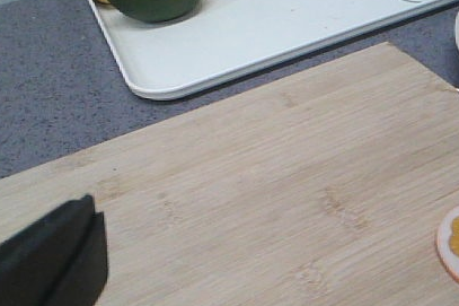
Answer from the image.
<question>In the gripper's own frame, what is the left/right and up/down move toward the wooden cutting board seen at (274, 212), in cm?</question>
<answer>0.6 cm left; 8.2 cm down</answer>
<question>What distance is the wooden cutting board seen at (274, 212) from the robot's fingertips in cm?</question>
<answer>17.4 cm</answer>
